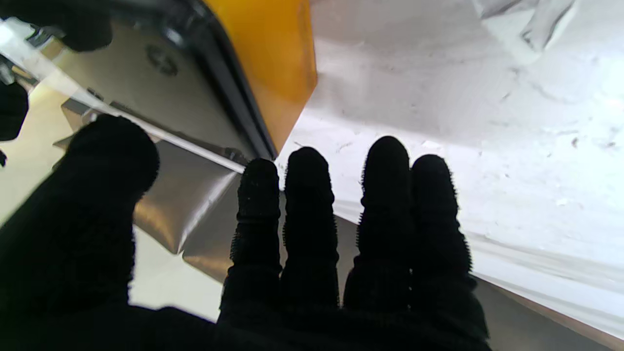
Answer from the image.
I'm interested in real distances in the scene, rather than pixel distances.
Euclidean distance point column 549, row 179 to point column 449, row 45 ... 10.8 cm.
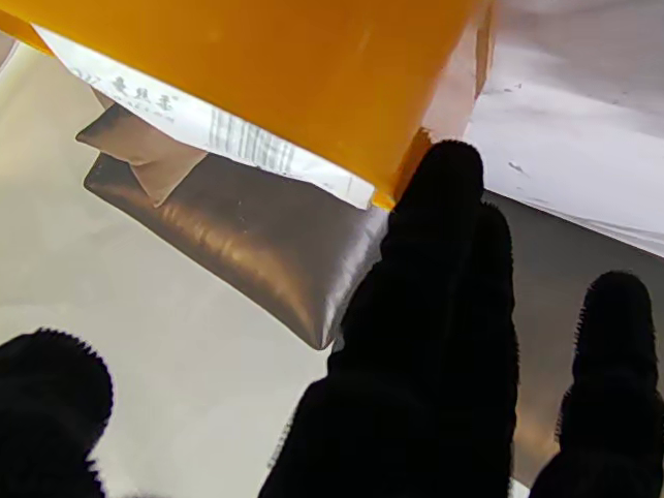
Euclidean distance point column 198, row 185 to point column 511, row 31 ... 50.6 cm.
